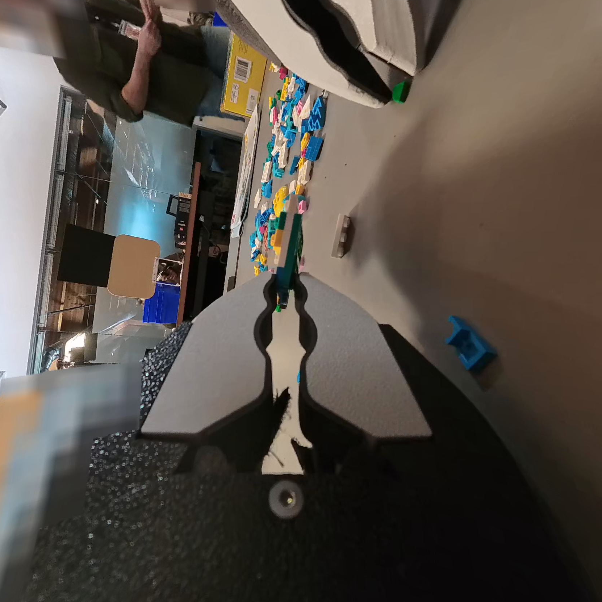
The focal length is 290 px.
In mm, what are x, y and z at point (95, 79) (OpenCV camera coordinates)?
(-977, -1051, 1314)

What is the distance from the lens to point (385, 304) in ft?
0.42

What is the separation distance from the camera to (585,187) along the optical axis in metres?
0.07

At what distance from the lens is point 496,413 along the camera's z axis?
0.264 ft

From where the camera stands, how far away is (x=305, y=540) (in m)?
0.05

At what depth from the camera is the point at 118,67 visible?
132.4 cm

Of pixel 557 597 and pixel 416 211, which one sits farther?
pixel 416 211

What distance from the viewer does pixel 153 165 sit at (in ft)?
11.69

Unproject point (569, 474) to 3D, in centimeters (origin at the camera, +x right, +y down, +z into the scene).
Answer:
(5.6, 3.7, 6.6)

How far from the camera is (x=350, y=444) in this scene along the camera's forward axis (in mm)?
67

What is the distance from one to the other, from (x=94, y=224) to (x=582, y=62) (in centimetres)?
434.6

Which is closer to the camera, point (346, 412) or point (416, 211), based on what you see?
point (346, 412)

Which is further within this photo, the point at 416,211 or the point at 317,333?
the point at 416,211

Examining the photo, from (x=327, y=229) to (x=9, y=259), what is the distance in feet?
14.19

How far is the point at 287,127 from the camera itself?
28.4cm

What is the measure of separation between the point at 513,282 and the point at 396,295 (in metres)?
0.04

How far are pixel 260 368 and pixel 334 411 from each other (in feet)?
0.07

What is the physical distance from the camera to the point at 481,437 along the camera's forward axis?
6.6 centimetres

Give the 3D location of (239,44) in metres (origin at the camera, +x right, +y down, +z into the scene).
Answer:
(-0.103, -0.423, 0.470)

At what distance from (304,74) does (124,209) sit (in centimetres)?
410.8

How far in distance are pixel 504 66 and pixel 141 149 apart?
4.37 meters

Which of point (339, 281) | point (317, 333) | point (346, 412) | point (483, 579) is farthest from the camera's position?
point (339, 281)

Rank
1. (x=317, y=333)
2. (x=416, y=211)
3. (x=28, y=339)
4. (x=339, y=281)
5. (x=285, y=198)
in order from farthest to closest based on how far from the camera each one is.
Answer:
1. (x=28, y=339)
2. (x=285, y=198)
3. (x=339, y=281)
4. (x=416, y=211)
5. (x=317, y=333)
